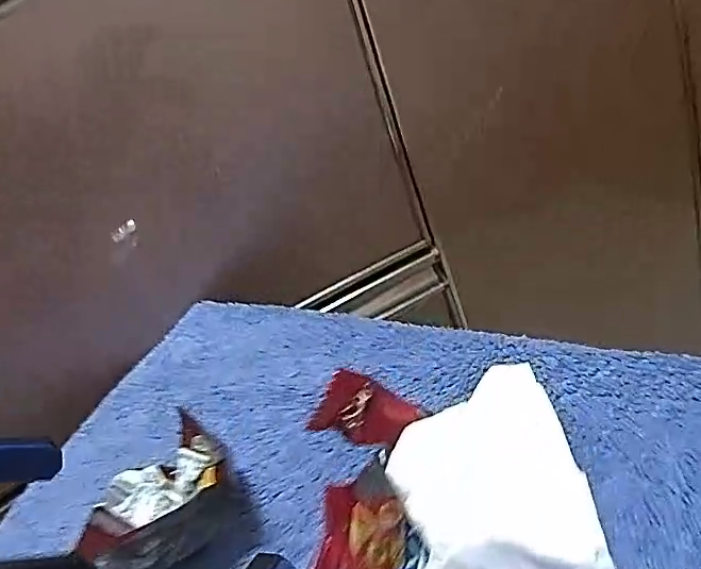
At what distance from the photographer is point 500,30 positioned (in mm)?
474

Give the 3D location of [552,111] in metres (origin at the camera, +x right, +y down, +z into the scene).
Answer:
(0.160, -0.148, 0.515)

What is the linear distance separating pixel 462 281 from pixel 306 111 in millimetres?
199

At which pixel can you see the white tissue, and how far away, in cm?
(516, 532), 15.0 cm

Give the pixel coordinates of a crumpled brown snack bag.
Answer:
(159,517)

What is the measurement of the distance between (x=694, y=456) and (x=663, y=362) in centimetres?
5.5

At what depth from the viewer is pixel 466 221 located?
1.734 feet

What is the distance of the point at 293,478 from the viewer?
0.937 ft

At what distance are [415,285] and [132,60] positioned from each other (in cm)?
28.1

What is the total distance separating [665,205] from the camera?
0.59 m

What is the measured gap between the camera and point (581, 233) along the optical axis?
0.57m

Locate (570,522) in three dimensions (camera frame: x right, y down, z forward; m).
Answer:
(0.053, 0.058, 0.147)

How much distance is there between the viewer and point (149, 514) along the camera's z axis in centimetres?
27.2

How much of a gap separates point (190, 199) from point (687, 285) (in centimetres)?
52.0

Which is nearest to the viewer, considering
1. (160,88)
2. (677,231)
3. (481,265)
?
(160,88)

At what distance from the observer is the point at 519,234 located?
0.55m

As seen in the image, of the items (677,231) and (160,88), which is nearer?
(160,88)

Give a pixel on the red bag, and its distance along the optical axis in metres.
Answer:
(366, 532), 0.191 metres

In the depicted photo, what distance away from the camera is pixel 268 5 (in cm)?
41.5

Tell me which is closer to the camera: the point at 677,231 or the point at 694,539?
the point at 694,539
